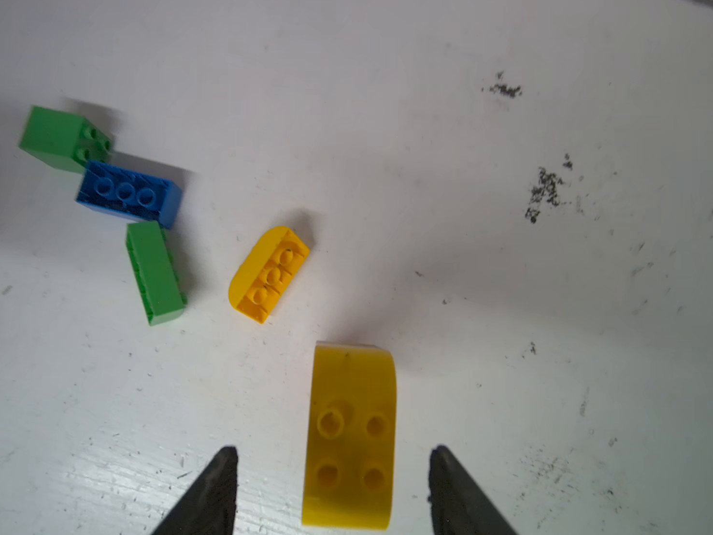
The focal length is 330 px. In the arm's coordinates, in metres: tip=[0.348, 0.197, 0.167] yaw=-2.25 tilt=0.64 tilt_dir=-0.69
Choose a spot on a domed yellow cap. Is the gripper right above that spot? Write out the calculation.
Domed yellow cap: at (349, 439)
Going straight down, the gripper lands at: (335, 446)
Gap right in the picture ≈ 0.005 m
Gap up in the picture ≈ 0.003 m
Picture right, in the arm's axes = (cos(yaw), sin(yaw)) = (cos(-2.25), sin(-2.25)) = (-0.628, -0.778)
Picture up, in the arm's axes = (-sin(yaw), cos(yaw)) = (0.778, -0.628)
Move = gap right × picture right + gap up × picture up = 0.005 × (-0.628, -0.778) + 0.003 × (0.778, -0.628) = (-0.001, -0.006) m
Goal = tip + move = (0.348, 0.197) + (-0.001, -0.006) = (0.347, 0.191) m
Distance to move = √((-0.001)² + (-0.006)²) = 0.006 m
Lined up (within 0.02 m)? 0.006 < 0.02, so yes
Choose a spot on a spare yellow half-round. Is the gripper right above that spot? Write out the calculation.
Spare yellow half-round: at (269, 275)
Going straight down, the gripper lands at: (335, 446)
Gap right in the picture ≈ -0.047 m
Gap up in the picture ≈ 0.076 m
Picture right, in the arm's axes = (cos(yaw), sin(yaw)) = (cos(-2.25), sin(-2.25)) = (-0.628, -0.778)
Picture up, in the arm's axes = (-sin(yaw), cos(yaw)) = (0.778, -0.628)
Move = gap right × picture right + gap up × picture up = -0.047 × (-0.628, -0.778) + 0.076 × (0.778, -0.628) = (0.089, -0.011) m
Goal = tip + move = (0.348, 0.197) + (0.089, -0.011) = (0.437, 0.186) m
Distance to move = √(0.089² + (-0.011)²) = 0.090 m
Lined up (within 0.02 m)? 0.090 ≥ 0.02, so no
